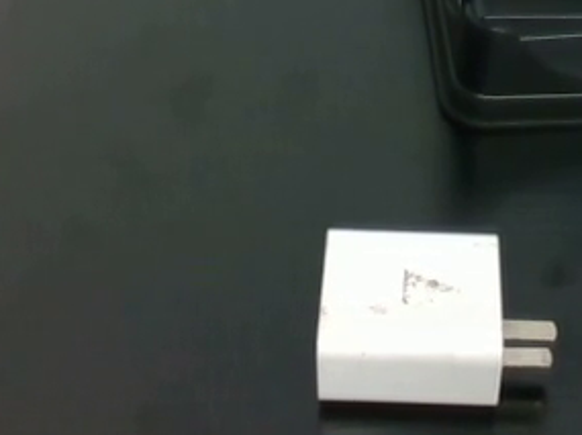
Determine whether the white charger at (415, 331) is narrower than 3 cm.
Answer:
No.
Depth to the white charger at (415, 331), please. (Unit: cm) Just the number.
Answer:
36.0
